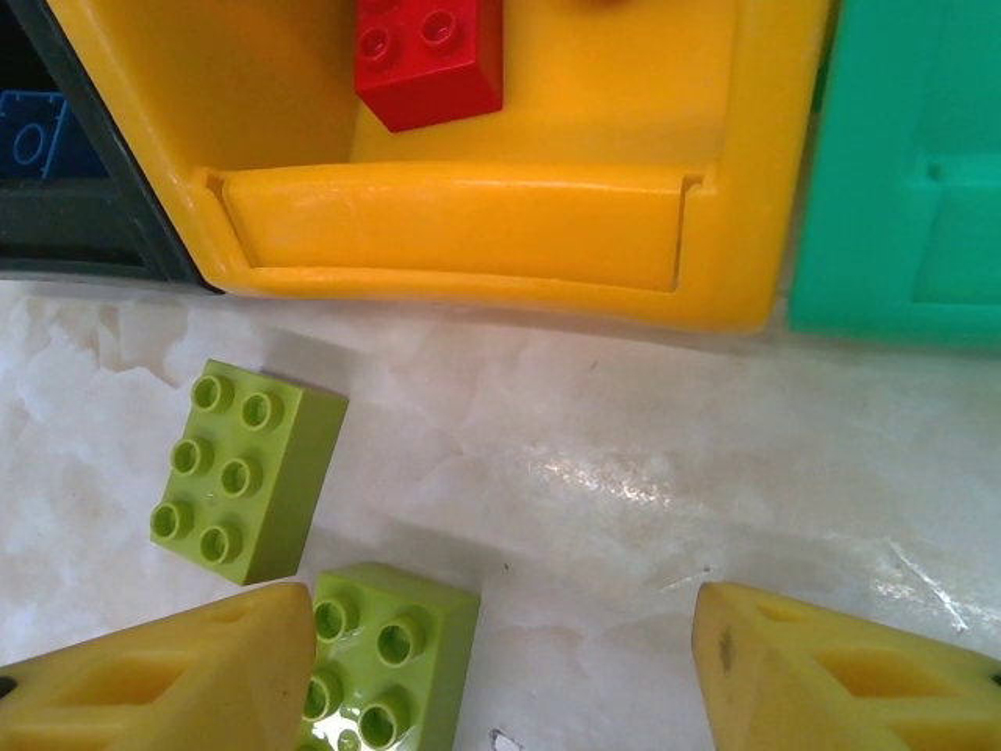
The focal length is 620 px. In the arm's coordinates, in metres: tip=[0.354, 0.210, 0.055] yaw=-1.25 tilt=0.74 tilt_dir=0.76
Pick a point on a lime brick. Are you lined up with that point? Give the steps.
Lime brick: at (252, 454)
Where the gripper would land if it went straight down: (576, 582)
Offset right in the picture ≈ -0.073 m
Offset up in the picture ≈ 0.028 m
Picture right, in the arm's axes = (cos(yaw), sin(yaw)) = (cos(-1.25), sin(-1.25)) = (0.315, -0.949)
Picture up, in the arm's axes = (-sin(yaw), cos(yaw)) = (0.949, 0.315)
Move = offset right × picture right + offset up × picture up = -0.073 × (0.315, -0.949) + 0.028 × (0.949, 0.315) = (0.004, 0.078) m
Target = tip + move = (0.354, 0.210) + (0.004, 0.078) = (0.358, 0.288) m
Distance to move = √(0.004² + 0.078²) = 0.078 m
Lined up (within 0.02 m)? 0.078 ≥ 0.02, so no
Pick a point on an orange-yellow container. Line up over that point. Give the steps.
Orange-yellow container: at (627, 186)
Where the gripper would land if it went straight down: (576, 582)
Offset right in the picture ≈ 0.023 m
Offset up in the picture ≈ 0.065 m
Picture right, in the arm's axes = (cos(yaw), sin(yaw)) = (cos(-1.25), sin(-1.25)) = (0.315, -0.949)
Picture up, in the arm's axes = (-sin(yaw), cos(yaw)) = (0.949, 0.315)
Move = offset right × picture right + offset up × picture up = 0.023 × (0.315, -0.949) + 0.065 × (0.949, 0.315) = (0.069, -0.001) m
Target = tip + move = (0.354, 0.210) + (0.069, -0.001) = (0.423, 0.209) m
Distance to move = √(0.069² + (-0.001)²) = 0.069 m
Lined up to begin with (within 0.02 m)? 0.069 ≥ 0.02, so no
